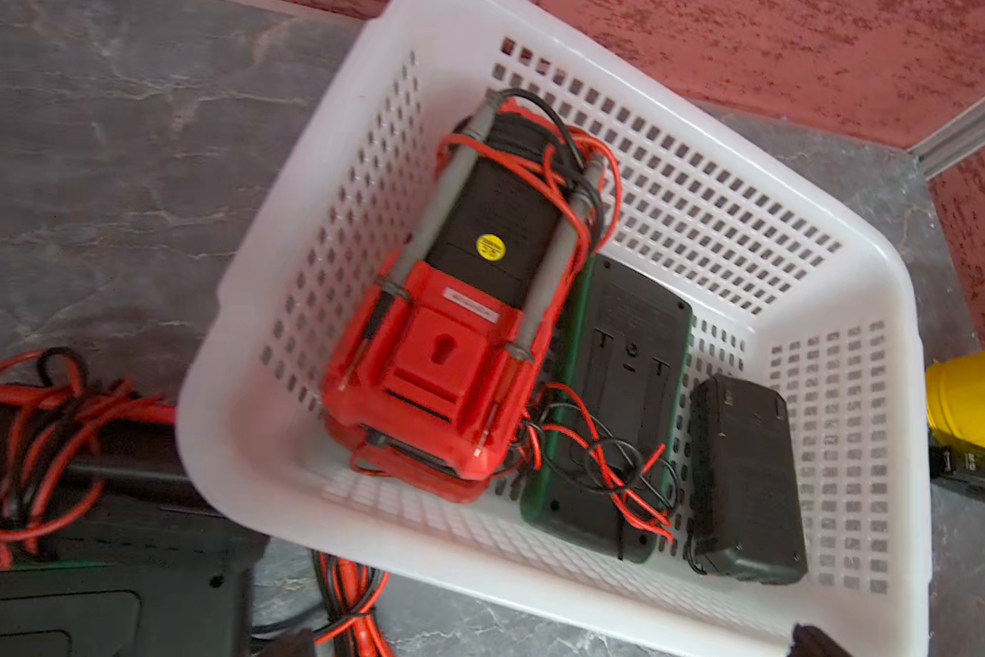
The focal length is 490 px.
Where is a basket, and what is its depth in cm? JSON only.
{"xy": [792, 279], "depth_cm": 35.5}
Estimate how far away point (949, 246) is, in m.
0.614
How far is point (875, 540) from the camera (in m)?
0.276
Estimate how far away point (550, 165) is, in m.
0.227
